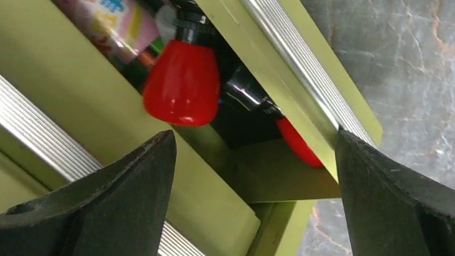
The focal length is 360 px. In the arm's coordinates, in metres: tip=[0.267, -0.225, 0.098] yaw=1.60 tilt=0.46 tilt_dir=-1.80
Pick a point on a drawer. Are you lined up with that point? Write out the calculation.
Drawer: at (58, 79)
Spot straight below the gripper: (322, 28)
Gap right in the picture ≈ -0.082 m
Gap up in the picture ≈ 0.017 m (measured parallel to the ground, though from here the point appears below the landing spot)
Picture right, in the arm's axes = (cos(yaw), sin(yaw)) = (cos(1.60), sin(1.60)) = (-0.029, 1.000)
Picture up, in the arm's axes = (-sin(yaw), cos(yaw)) = (-1.000, -0.029)
Move = gap right × picture right + gap up × picture up = -0.082 × (-0.029, 1.000) + 0.017 × (-1.000, -0.029) = (-0.015, -0.082) m
Target = tip + move = (0.267, -0.225) + (-0.015, -0.082) = (0.252, -0.307) m
Distance to move = √((-0.015)² + (-0.082)²) = 0.083 m
Lined up (within 0.02 m)? 0.083 ≥ 0.02, so no
